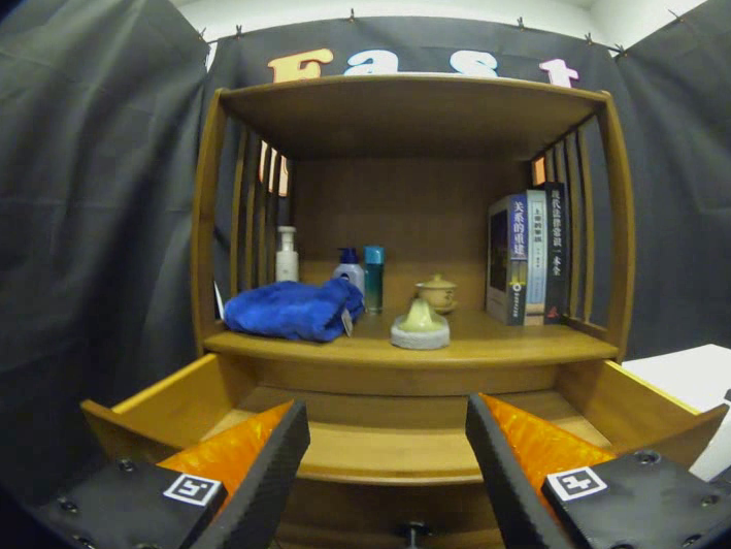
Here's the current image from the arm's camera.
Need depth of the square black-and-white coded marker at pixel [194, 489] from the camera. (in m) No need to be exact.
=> Approximately 0.06 m.
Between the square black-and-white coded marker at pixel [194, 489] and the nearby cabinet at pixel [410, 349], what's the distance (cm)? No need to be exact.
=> Just about 37 cm.
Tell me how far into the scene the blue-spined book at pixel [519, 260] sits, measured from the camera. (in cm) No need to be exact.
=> Looks like 53 cm.
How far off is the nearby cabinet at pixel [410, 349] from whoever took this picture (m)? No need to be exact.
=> I'd estimate 0.42 m.
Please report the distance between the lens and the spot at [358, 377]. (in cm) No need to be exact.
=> 51 cm, roughly.
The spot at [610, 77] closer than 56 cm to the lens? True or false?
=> false
